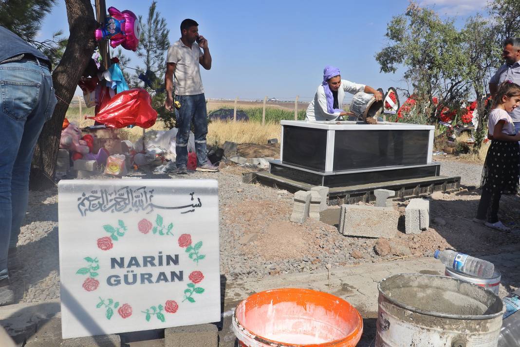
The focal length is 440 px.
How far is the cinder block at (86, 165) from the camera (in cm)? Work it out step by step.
Endpoints: (73, 164), (96, 166)
Actual span ≈ 35.9 cm
Apparent span = √((96 - 73)² + (166 - 164)²) = 23 px
Distance = focal length · actual span / apparent span = 440 · 35.9 / 23 = 686.8 cm
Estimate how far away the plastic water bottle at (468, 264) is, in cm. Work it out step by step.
Endpoints: (433, 255), (493, 273)
Actual span ≈ 40.1 cm
Apparent span = √((493 - 433)² + (273 - 255)²) = 63 px
Distance = focal length · actual span / apparent span = 440 · 40.1 / 63 = 280.1 cm
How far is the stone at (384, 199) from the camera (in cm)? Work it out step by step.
Endpoints: (373, 194), (395, 194)
Actual span ≈ 27.2 cm
Apparent span = 395 - 373 = 22 px
Distance = focal length · actual span / apparent span = 440 · 27.2 / 22 = 544.0 cm
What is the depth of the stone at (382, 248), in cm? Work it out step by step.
Endpoints: (382, 238), (382, 256)
Actual span ≈ 18.9 cm
Apparent span = 256 - 238 = 18 px
Distance = focal length · actual span / apparent span = 440 · 18.9 / 18 = 462.0 cm
